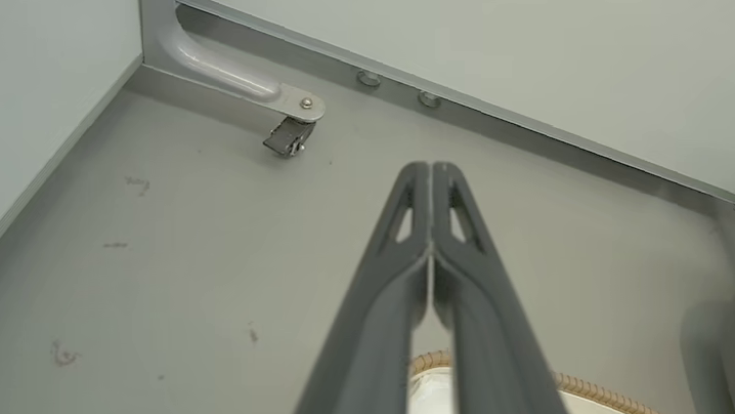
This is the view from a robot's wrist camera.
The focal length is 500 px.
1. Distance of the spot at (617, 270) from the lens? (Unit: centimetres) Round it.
Estimated at 69 centimetres.
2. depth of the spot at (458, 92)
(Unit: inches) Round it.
27 inches, roughly.
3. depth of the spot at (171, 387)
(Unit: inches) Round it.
Somewhere near 18 inches.
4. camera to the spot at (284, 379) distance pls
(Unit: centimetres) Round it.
I'd say 50 centimetres.
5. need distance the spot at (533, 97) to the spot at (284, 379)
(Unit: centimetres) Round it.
It comes to 47 centimetres.
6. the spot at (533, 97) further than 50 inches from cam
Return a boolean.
False
